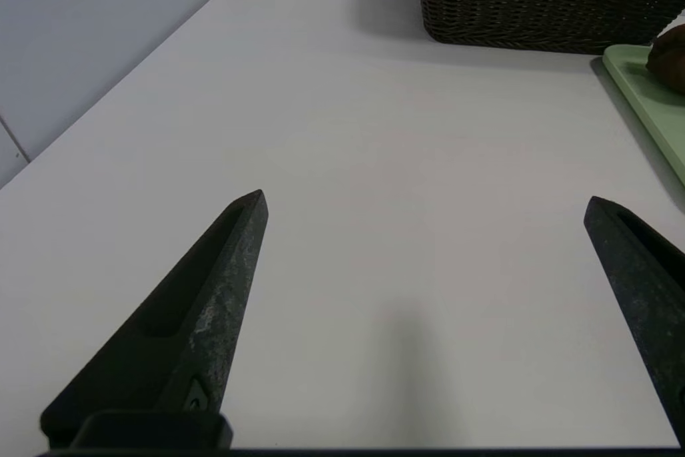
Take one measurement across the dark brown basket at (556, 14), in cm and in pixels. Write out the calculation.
Real span ≈ 23.8 cm
Edge pixels: (422, 15), (677, 15)
Span in the image = 677 - 422 = 255 px
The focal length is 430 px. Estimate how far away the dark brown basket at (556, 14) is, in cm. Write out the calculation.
Depth = focal length × real span / span in the image = 430 × 23.8 / 255 = 40.1 cm
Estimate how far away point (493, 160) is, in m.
0.298
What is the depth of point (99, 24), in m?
0.329
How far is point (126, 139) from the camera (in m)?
0.293
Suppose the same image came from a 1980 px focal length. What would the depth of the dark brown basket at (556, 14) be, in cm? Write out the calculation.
Depth = focal length × real span / span in the image = 1980 × 23.8 / 255 = 184.8 cm
